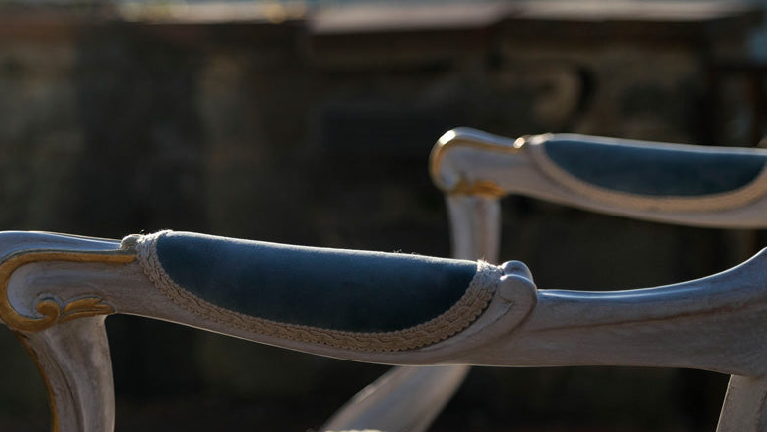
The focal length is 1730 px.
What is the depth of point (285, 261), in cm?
100.3
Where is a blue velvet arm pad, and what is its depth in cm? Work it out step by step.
Location: (314, 283)
Endpoints: (159, 262), (459, 298)
Apparent span = sqrt((459 - 159)^2 + (298 - 262)^2) = 302 px
Actual span ≈ 17.4 cm
Distance from the camera = focal length * actual span / apparent span = 1730 * 17.4 / 302 = 99.7 cm
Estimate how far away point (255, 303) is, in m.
0.999
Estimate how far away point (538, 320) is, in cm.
96.3
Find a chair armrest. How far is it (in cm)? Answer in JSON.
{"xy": [250, 290], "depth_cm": 100.1}
